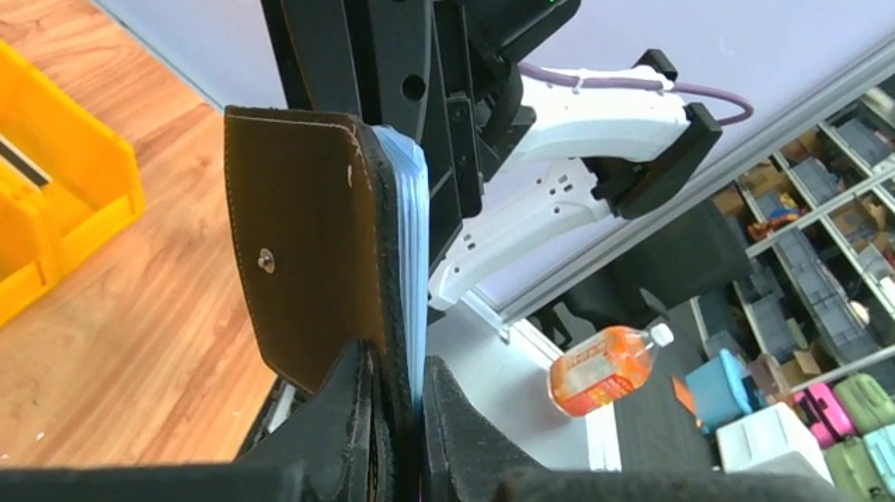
hand lined up w/ the card holder seen at (310, 180) to within 3.3 cm? Reply YES or NO. NO
how far ahead along the gripper direction is the card holder seen at (310, 180)
No need to be exact. ~2 cm
